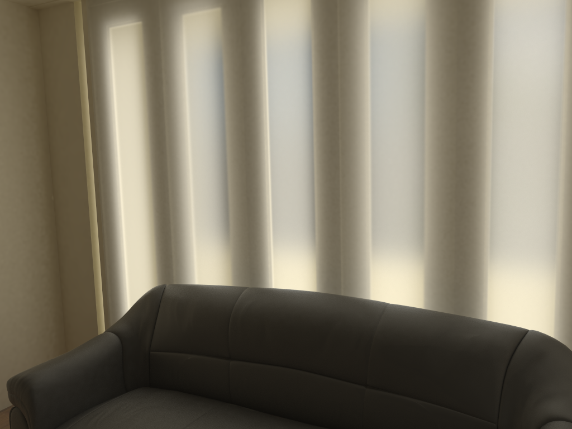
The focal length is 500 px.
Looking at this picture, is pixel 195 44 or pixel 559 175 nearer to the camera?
pixel 559 175

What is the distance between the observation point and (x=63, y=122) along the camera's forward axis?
3.34 m

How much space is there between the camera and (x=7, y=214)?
319 cm

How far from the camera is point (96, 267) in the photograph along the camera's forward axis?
3401 mm

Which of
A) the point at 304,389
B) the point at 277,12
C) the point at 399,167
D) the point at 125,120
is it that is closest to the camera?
the point at 304,389

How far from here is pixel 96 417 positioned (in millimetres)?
2188

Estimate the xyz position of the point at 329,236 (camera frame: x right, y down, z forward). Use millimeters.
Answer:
(222, 109, 2509)

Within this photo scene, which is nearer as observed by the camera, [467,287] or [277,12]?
[467,287]

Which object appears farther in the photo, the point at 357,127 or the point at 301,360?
the point at 357,127

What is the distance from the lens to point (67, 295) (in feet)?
11.6

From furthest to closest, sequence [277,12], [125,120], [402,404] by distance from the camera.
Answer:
[125,120] → [277,12] → [402,404]

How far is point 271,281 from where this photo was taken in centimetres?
270

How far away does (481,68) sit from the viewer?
6.87ft

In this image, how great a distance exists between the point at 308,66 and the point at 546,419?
180 centimetres

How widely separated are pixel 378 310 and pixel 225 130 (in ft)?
4.20

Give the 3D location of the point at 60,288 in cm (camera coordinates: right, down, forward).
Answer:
(-162, 53, 355)

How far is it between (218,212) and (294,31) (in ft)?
3.46

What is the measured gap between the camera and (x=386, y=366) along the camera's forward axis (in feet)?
6.56

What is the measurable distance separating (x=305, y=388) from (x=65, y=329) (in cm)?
221

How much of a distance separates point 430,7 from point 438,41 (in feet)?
0.50

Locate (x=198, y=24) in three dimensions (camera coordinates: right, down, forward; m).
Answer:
(-0.48, -1.05, 2.73)

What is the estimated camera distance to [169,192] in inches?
117

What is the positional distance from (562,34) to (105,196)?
2657mm
